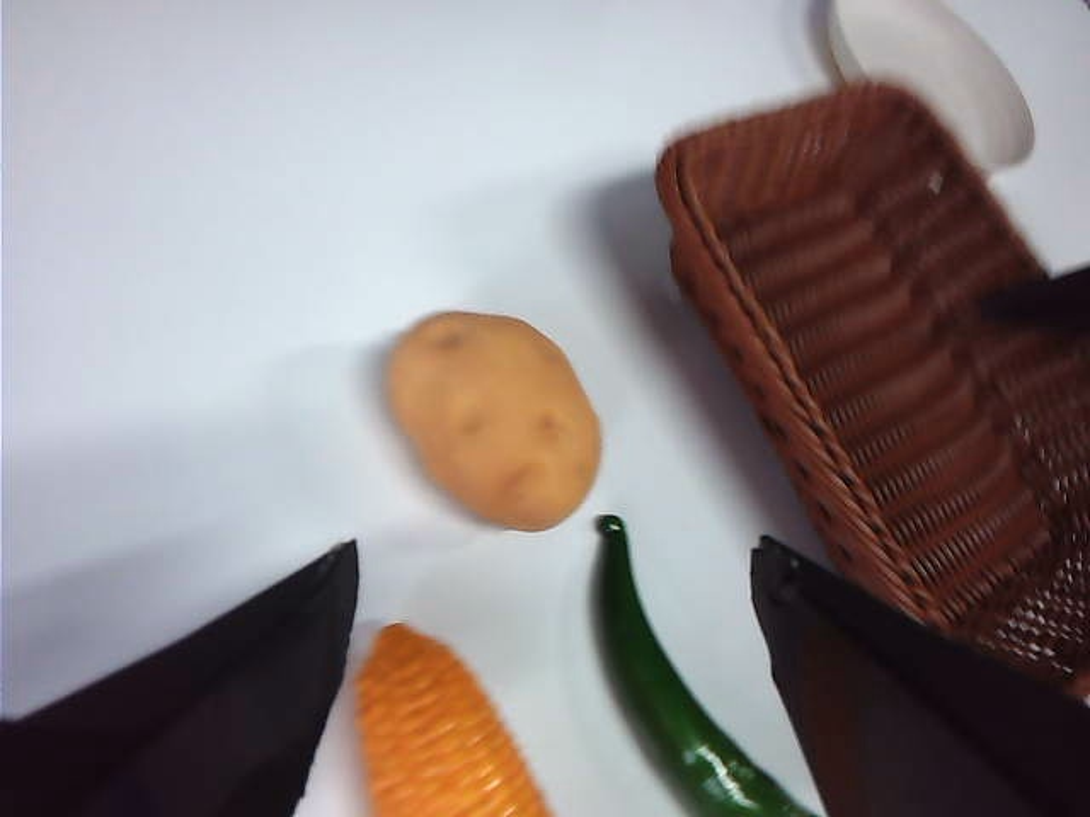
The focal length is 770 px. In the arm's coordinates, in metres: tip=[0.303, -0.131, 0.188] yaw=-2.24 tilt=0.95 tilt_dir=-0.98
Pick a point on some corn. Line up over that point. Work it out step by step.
Corn: pixel (443, 731)
Where the gripper would land: (400, 692)
Error right in the picture ≈ 0.012 m
Error up in the picture ≈ -0.011 m
Picture right, in the arm's axes = (cos(yaw), sin(yaw)) = (cos(-2.24), sin(-2.24)) = (-0.620, -0.784)
Picture up, in the arm's axes = (-sin(yaw), cos(yaw)) = (0.784, -0.620)
Move = error right × picture right + error up × picture up = 0.012 × (-0.620, -0.784) + (-0.011) × (0.784, -0.620) = (-0.016, -0.003) m
Target = tip + move = (0.303, -0.131) + (-0.016, -0.003) = (0.287, -0.134) m
Distance to move = √((-0.016)² + (-0.003)²) = 0.016 m
Already lined up (within 0.02 m)? 0.016 < 0.02, so yes
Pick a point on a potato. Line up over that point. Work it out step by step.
Potato: pixel (494, 417)
Where the gripper would land: (400, 692)
Error right in the picture ≈ 0.019 m
Error up in the picture ≈ 0.085 m
Picture right, in the arm's axes = (cos(yaw), sin(yaw)) = (cos(-2.24), sin(-2.24)) = (-0.620, -0.784)
Picture up, in the arm's axes = (-sin(yaw), cos(yaw)) = (0.784, -0.620)
Move = error right × picture right + error up × picture up = 0.019 × (-0.620, -0.784) + 0.085 × (0.784, -0.620) = (0.055, -0.068) m
Target = tip + move = (0.303, -0.131) + (0.055, -0.068) = (0.358, -0.199) m
Distance to move = √(0.055² + (-0.068)²) = 0.087 m
Already lined up (within 0.02 m)? 0.087 ≥ 0.02, so no
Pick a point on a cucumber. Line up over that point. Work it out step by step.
Cucumber: pixel (665, 698)
Where the gripper would land: (400, 692)
Error right in the picture ≈ 0.103 m
Error up in the picture ≈ 0.007 m
Picture right, in the arm's axes = (cos(yaw), sin(yaw)) = (cos(-2.24), sin(-2.24)) = (-0.620, -0.784)
Picture up, in the arm's axes = (-sin(yaw), cos(yaw)) = (0.784, -0.620)
Move = error right × picture right + error up × picture up = 0.103 × (-0.620, -0.784) + 0.007 × (0.784, -0.620) = (-0.058, -0.085) m
Target = tip + move = (0.303, -0.131) + (-0.058, -0.085) = (0.245, -0.216) m
Distance to move = √((-0.058)² + (-0.085)²) = 0.103 m
Already lined up (within 0.02 m)? 0.103 ≥ 0.02, so no
